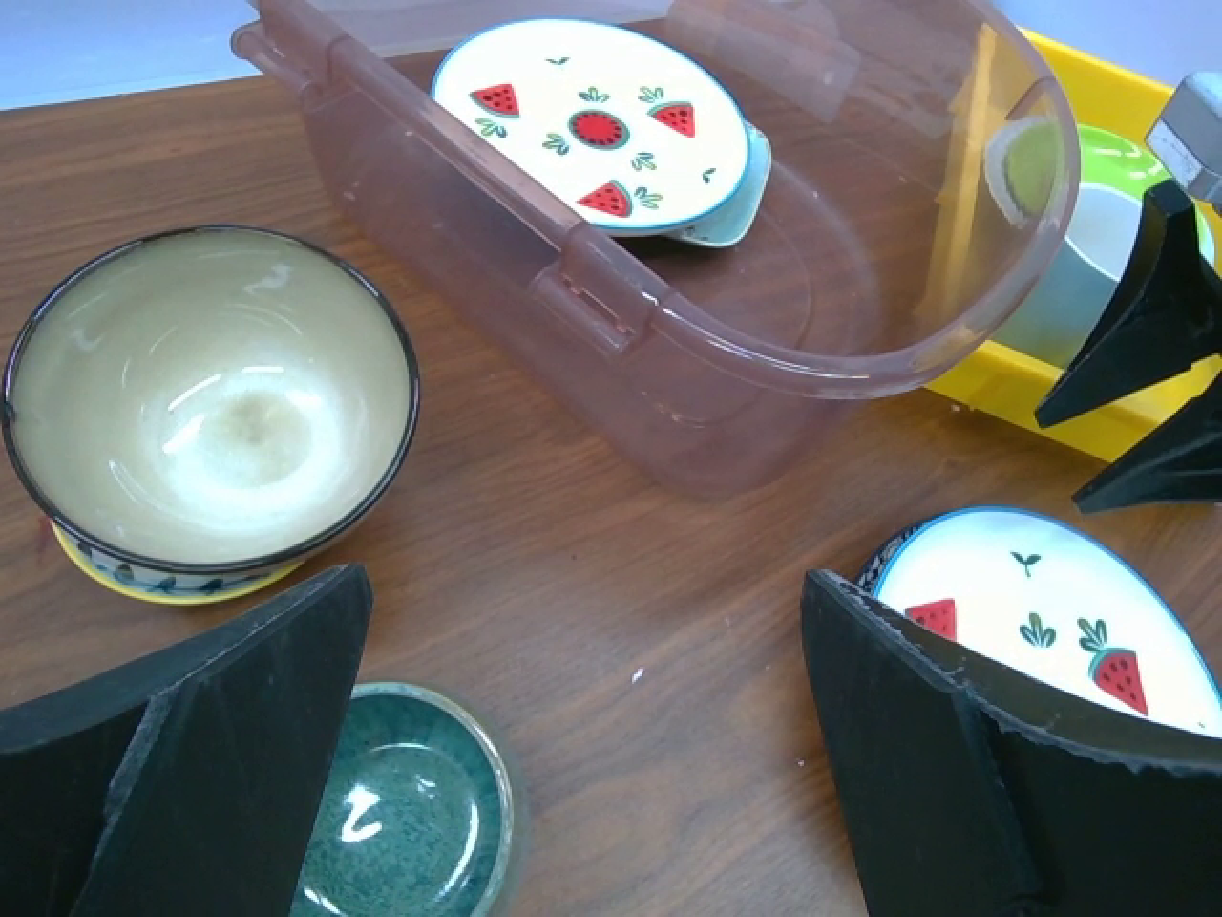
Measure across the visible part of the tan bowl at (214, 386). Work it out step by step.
Actual size ~ 12.9 cm
Edges: (46, 511), (377, 291)
Size in the image = sqrt((377 - 46)**2 + (511 - 291)**2) = 397 px
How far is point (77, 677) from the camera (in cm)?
31.6
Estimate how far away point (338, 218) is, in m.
0.461
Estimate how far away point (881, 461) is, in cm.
44.8
